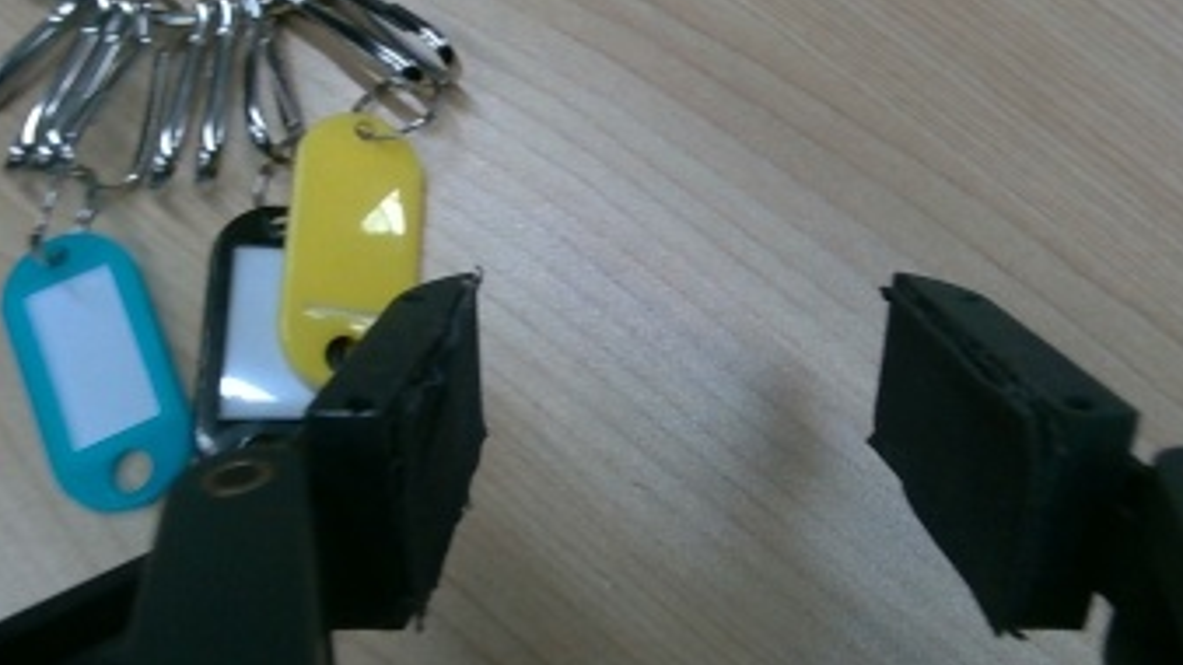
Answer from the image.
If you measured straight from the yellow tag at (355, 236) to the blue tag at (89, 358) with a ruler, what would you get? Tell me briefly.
That's roughly 0.046m.
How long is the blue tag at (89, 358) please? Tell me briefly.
It comes to about 0.047m.
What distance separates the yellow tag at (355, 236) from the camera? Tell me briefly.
Estimated at 0.126m.
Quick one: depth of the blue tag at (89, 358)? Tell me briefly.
Roughly 0.121m from the viewpoint.
